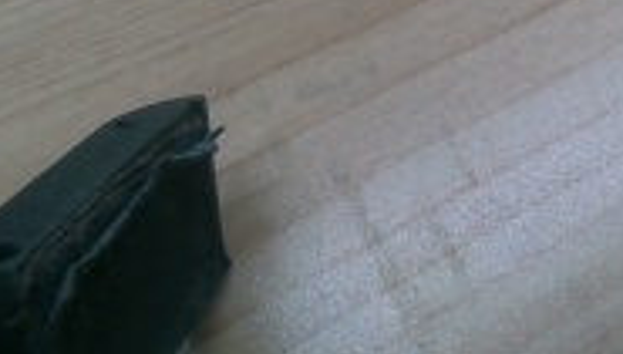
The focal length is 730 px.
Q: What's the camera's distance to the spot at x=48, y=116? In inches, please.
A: Close to 4.6 inches.
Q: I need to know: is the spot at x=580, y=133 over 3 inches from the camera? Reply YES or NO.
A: YES
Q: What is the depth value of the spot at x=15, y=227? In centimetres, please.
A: About 6.8 centimetres.
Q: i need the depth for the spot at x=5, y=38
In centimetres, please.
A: Depth: 12.3 centimetres.
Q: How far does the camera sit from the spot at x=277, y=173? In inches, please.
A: The depth is 4.3 inches.
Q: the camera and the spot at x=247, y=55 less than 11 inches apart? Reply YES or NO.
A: YES
